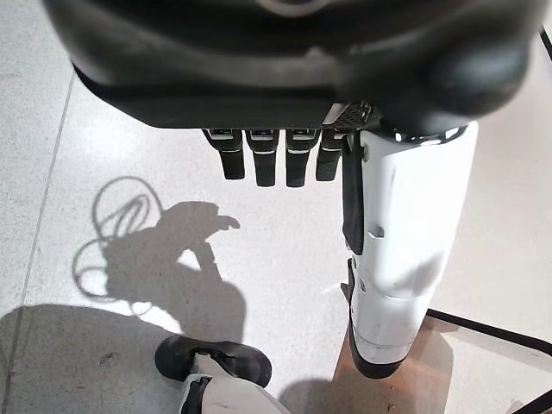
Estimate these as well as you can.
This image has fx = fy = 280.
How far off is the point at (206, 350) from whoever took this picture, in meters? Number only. 0.450
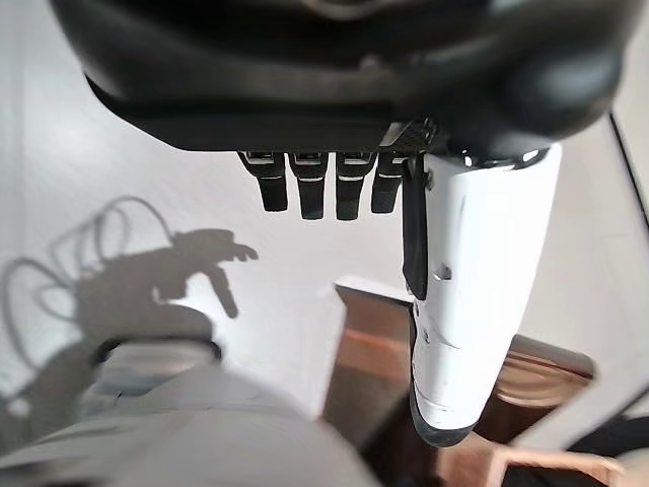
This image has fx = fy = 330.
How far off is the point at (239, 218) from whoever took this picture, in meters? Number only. 0.648
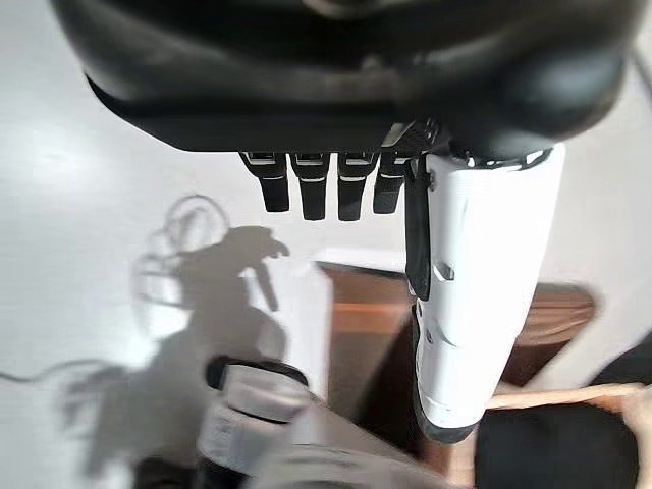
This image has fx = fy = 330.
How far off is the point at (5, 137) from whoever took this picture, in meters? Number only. 0.520
